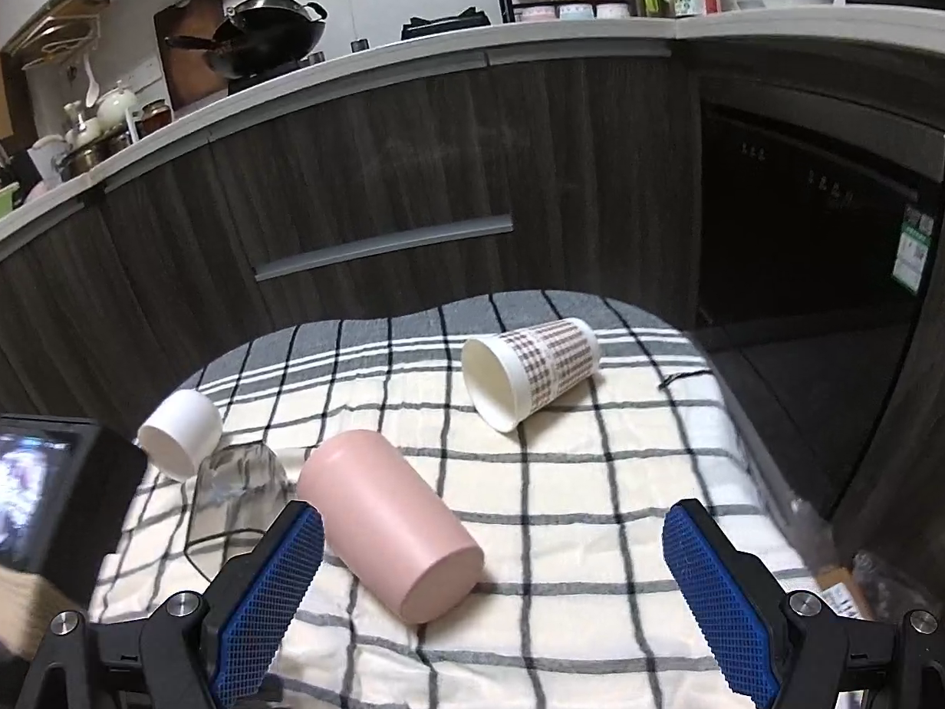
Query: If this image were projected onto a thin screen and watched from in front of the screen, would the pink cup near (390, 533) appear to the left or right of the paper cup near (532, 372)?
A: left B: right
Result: A
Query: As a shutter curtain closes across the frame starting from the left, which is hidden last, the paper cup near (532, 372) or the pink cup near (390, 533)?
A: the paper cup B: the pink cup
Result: A
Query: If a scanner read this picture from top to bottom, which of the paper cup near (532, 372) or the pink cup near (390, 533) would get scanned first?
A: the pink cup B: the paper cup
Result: B
